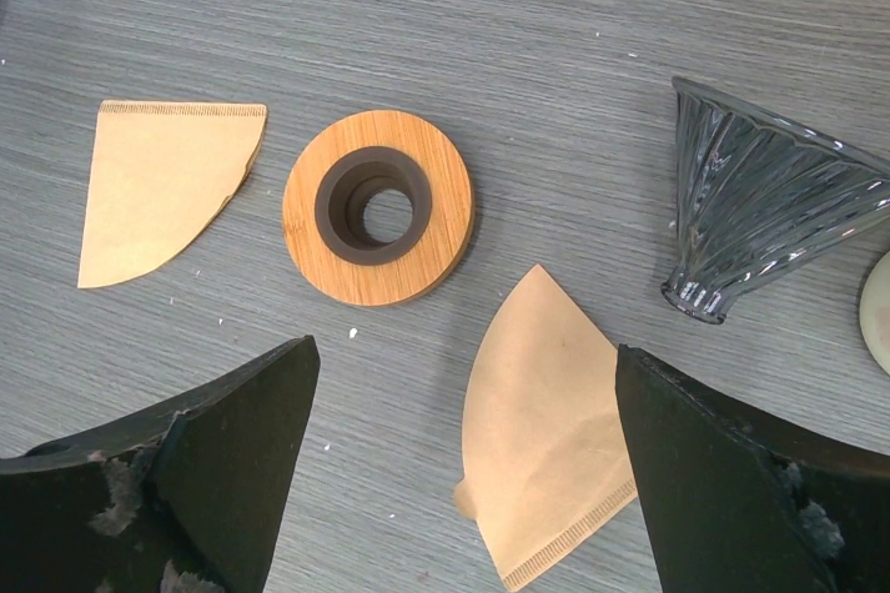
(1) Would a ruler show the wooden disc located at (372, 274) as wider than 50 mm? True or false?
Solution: True.
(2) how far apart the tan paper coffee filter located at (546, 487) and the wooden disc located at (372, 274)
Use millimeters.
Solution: 134 mm.
